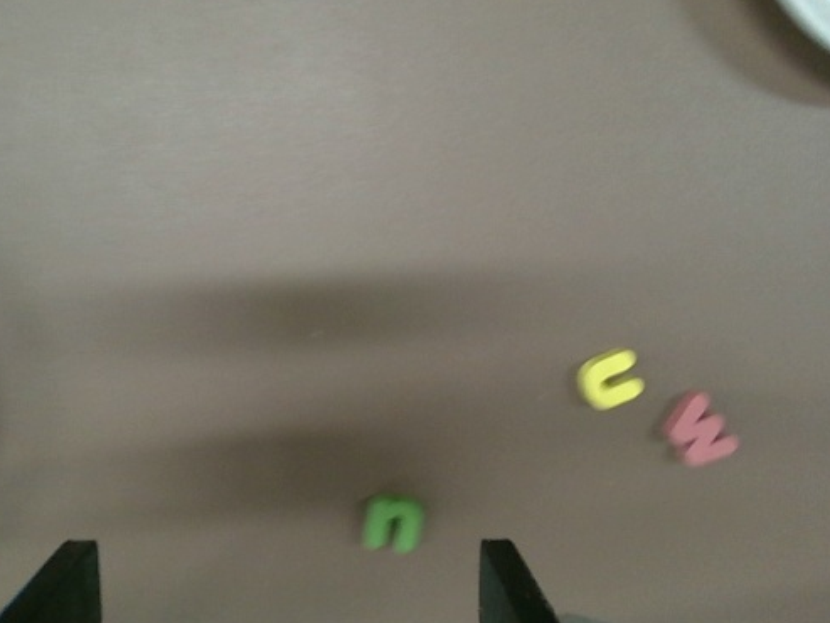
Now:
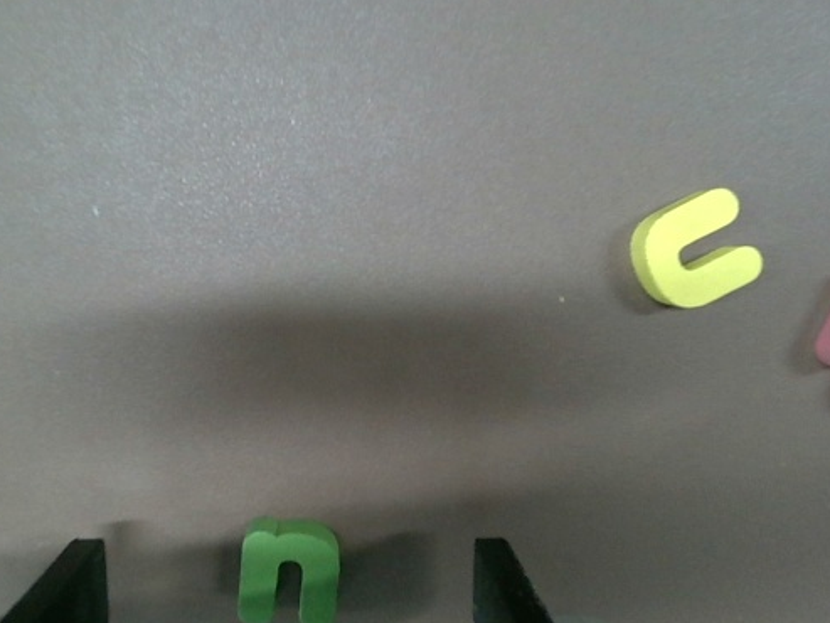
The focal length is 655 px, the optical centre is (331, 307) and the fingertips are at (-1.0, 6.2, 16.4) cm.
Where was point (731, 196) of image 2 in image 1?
[633, 353]
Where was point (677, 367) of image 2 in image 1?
[590, 437]
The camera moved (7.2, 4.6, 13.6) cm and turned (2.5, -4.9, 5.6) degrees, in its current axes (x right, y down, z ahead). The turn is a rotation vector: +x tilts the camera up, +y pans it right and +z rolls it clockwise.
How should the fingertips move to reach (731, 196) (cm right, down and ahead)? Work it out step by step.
In image 1: (633, 353)
Lens distortion: small
Corrected for the turn = (633, 353) rotated by (-2.5, 4.9, -5.6) degrees = (710, 351)
Shift in y = 351 - 196 = 155 px
Pixels from centre = 351 - 307 = 44 px
Depth = (focal length * move down - pixels from centre * move ahead) / shift = (655 * 4.6 - 44 * 13.6) / 155 = (3013 - 598.4) / 155 = 2414.6 / 155 = 15.6 cm
Right of the camera: about 9.7 cm
Down from the camera: about -2.7 cm
From the fingertips = (right, down, depth) - fingertips = (9.7, -2.7, 15.6) - (-1.0, 6.2, 16.4) = (10.7, -8.9, -0.8) cm
Is that point where the fingertips would close? no
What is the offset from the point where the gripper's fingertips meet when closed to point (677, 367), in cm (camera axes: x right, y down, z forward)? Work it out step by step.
In image 1: (590, 437)
Lens distortion: small
Corrected for the turn = (590, 437) rotated by (-2.5, 4.9, -5.6) degrees = (674, 443)
Shift in y = 443 - 367 = 76 px
Pixels from centre = 443 - 307 = 136 px
Depth = (focal length * move down - pixels from centre * move ahead) / shift = (655 * 4.6 - 136 * 13.6) / 76 = (3013 - 1849.6) / 76 = 1163.4 / 76 = 15.3 cm
Right of the camera = (x - centre x) * depth / focal length = (677 - 331) * 15.3 / 655 = 8.1 cm
Down from the camera = (y - centre y) * depth / focal length = (367 - 307) * 15.3 / 655 = 1.4 cm
From the fingertips = (right, down, depth) - fingertips = (8.1, 1.4, 15.3) - (-1.0, 6.2, 16.4) = (9.1, -4.8, -1.1) cm
Is that point where the fingertips would close? no
